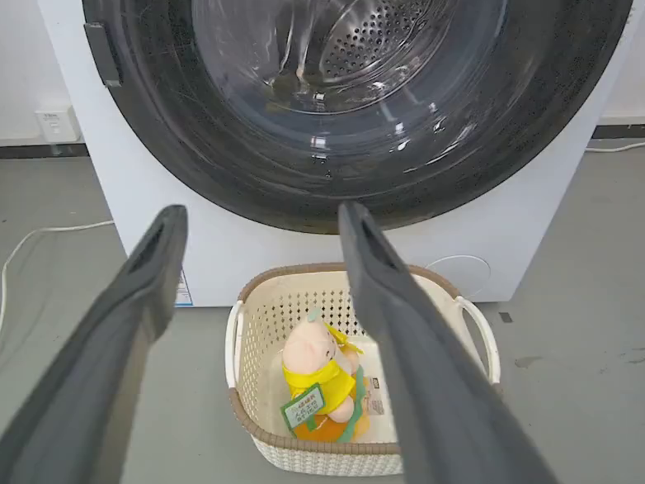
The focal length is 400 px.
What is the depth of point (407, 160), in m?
0.46
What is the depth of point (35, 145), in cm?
114.5
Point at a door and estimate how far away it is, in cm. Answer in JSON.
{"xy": [145, 104], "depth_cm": 41.7}
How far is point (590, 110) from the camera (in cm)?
43.9
